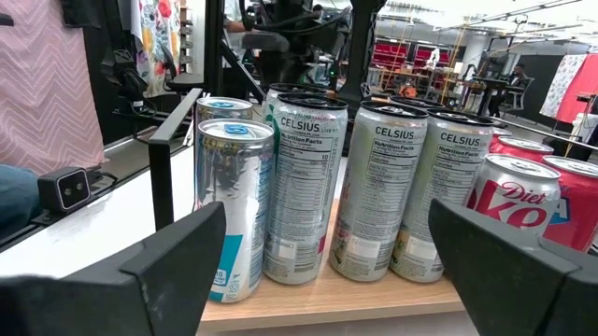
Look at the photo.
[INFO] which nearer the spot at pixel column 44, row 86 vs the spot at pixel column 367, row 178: The spot at pixel column 367, row 178
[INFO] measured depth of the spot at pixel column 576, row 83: 3.4m
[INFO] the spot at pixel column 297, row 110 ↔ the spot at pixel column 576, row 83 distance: 4.6m
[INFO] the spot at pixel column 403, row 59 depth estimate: 3.9m
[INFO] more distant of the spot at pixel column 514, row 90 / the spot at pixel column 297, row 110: The spot at pixel column 514, row 90
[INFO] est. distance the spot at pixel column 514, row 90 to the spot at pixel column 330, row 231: 4.2m
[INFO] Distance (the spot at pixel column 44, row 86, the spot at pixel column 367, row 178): 2.7m
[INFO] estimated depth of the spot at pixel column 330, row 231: 0.3m
